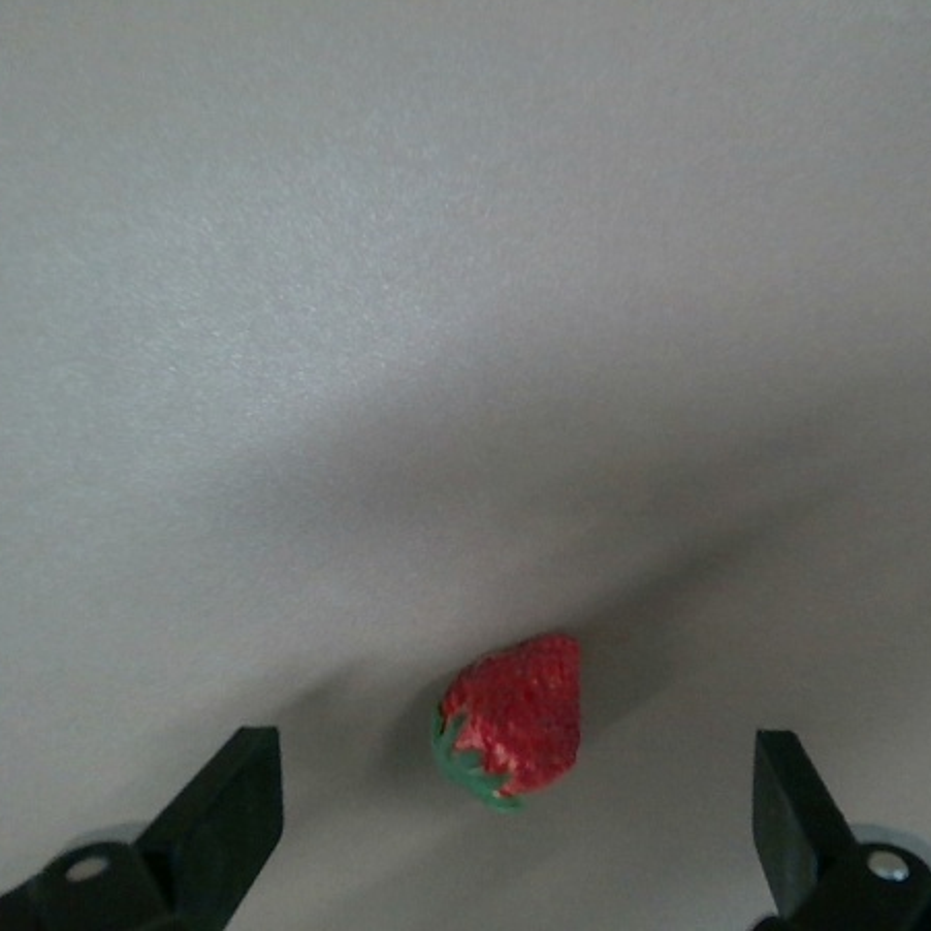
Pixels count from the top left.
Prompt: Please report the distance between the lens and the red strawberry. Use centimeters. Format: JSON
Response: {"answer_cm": 16.9}

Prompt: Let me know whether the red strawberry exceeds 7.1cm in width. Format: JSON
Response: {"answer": false}

